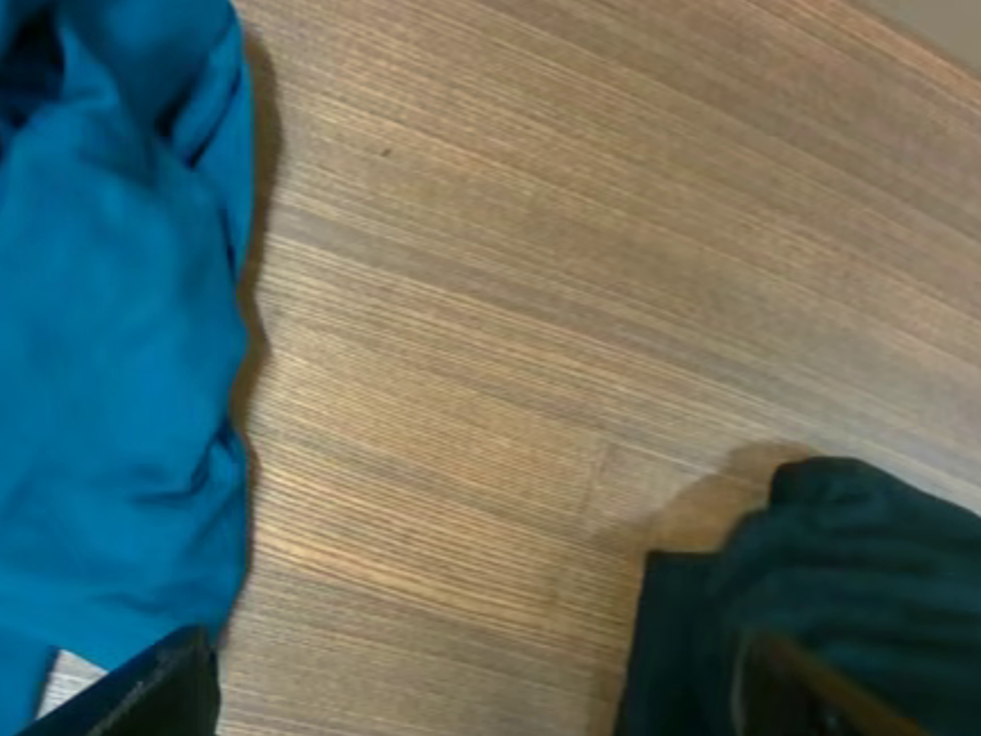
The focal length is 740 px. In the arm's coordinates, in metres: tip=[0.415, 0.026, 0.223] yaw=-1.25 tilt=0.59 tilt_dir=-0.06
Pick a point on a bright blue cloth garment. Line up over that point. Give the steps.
Bright blue cloth garment: at (5, 146)
Spot straight below the gripper: (349, 522)
Gap right in the image ≈ -0.122 m
Gap up in the image ≈ 0.130 m
Image right, in the arm's axes = (cos(yaw), sin(yaw)) = (cos(-1.25), sin(-1.25)) = (0.315, -0.949)
Image up, in the arm's axes = (-sin(yaw), cos(yaw)) = (0.949, 0.315)
Move = gap right × image right + gap up × image up = -0.122 × (0.315, -0.949) + 0.130 × (0.949, 0.315) = (0.085, 0.157) m
Target = tip + move = (0.415, 0.026) + (0.085, 0.157) = (0.500, 0.183) m
Distance to move = √(0.085² + 0.157²) = 0.179 m
Lined up already (within 0.02 m)? 0.179 ≥ 0.02, so no
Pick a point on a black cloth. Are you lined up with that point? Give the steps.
Black cloth: at (861, 569)
Spot straight below the gripper: (349, 522)
Gap right in the image ≈ 0.233 m
Gap up in the image ≈ -0.022 m
Image right, in the arm's axes = (cos(yaw), sin(yaw)) = (cos(-1.25), sin(-1.25)) = (0.315, -0.949)
Image up, in the arm's axes = (-sin(yaw), cos(yaw)) = (0.949, 0.315)
Move = gap right × image right + gap up × image up = 0.233 × (0.315, -0.949) + (-0.022) × (0.949, 0.315) = (0.053, -0.228) m
Target = tip + move = (0.415, 0.026) + (0.053, -0.228) = (0.468, -0.202) m
Distance to move = √(0.053² + (-0.228)²) = 0.234 m
Lined up (within 0.02 m)? 0.234 ≥ 0.02, so no
